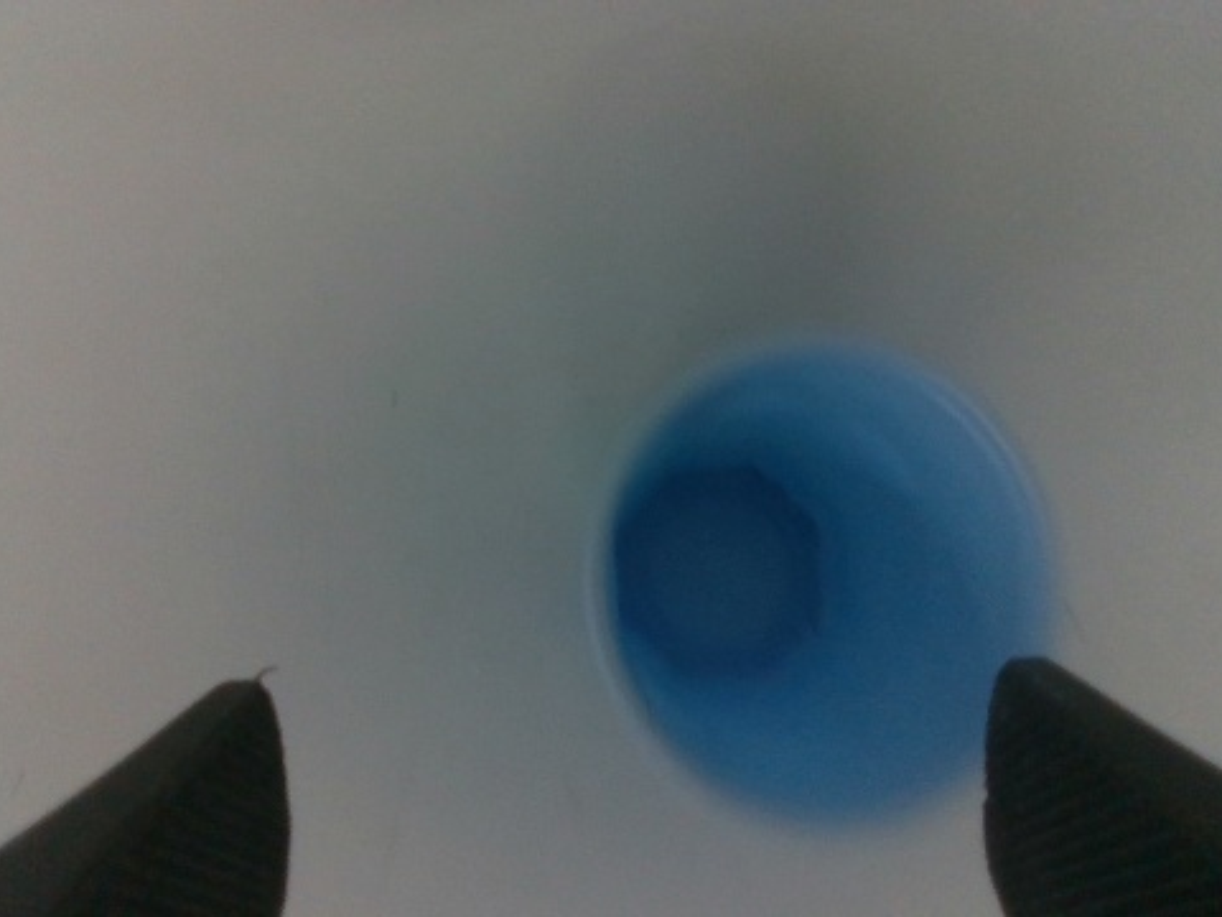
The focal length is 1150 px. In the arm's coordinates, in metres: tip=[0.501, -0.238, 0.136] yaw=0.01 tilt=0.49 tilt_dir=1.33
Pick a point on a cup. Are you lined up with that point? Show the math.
Cup: at (828, 612)
Where the gripper would land: (556, 656)
Offset right in the image ~ 0.057 m
Offset up in the image ~ 0.005 m
Image right, in the arm's axes = (cos(yaw), sin(yaw)) = (cos(0.01), sin(0.01)) = (1.000, 0.010)
Image up, in the arm's axes = (-sin(yaw), cos(yaw)) = (-0.010, 1.000)
Move = offset right * image right + offset up * image up = 0.057 * (1.000, 0.010) + 0.005 * (-0.010, 1.000) = (0.057, 0.006) m
Target = tip + move = (0.501, -0.238) + (0.057, 0.006) = (0.558, -0.232) m
Length of the move = sqrt(0.057**2 + 0.006**2) = 0.057 m
Lined up (within 0.02 m)? 0.057 >= 0.02, so no
